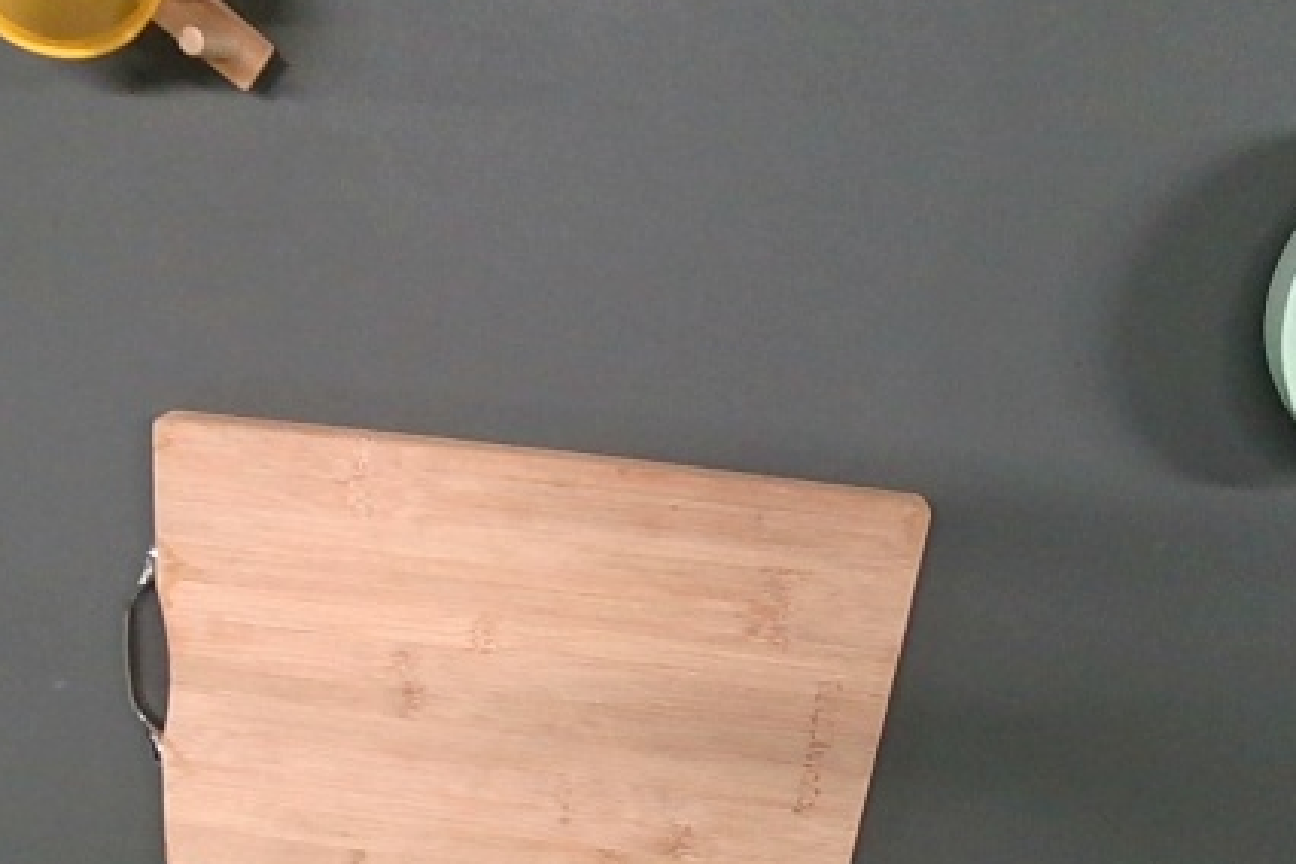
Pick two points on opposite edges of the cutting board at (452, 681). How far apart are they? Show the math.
Actual size ≈ 32.6 cm
Edges: (169, 646), (881, 735)
Apparent size = √((881 - 169)² + (735 - 646)²) = 718 px
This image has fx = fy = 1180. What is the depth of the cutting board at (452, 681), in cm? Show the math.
Distance = focal length · actual size / apparent size = 1180 · 32.6 / 718 = 53.6 cm
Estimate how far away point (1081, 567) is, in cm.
49.7
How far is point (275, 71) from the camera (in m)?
0.460
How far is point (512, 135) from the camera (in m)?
0.459
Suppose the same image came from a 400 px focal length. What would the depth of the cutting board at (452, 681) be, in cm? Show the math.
Distance = focal length · actual size / apparent size = 400 · 32.6 / 718 = 18.2 cm
